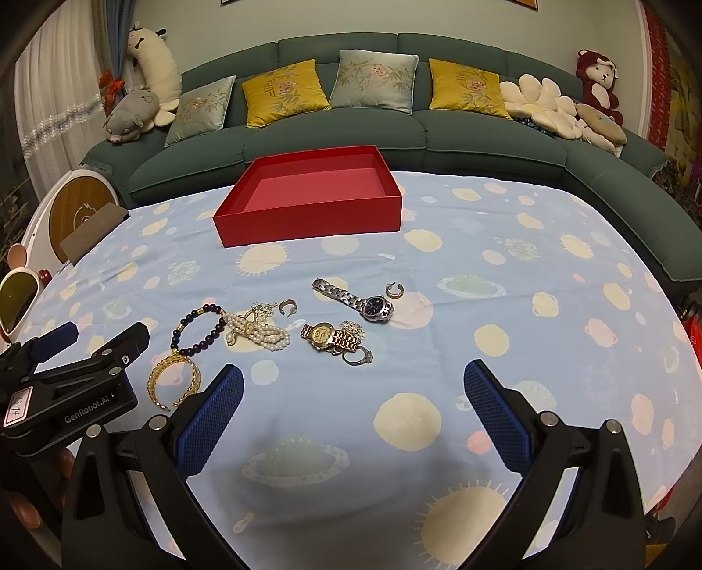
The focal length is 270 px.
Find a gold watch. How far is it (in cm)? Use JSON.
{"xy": [323, 335], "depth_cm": 21.8}
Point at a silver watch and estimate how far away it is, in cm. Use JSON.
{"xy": [374, 309], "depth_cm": 23.9}
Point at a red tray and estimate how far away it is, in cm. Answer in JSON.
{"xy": [327, 190], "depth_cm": 43.9}
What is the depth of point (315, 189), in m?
0.447
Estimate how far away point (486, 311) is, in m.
0.235
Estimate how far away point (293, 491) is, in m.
0.137
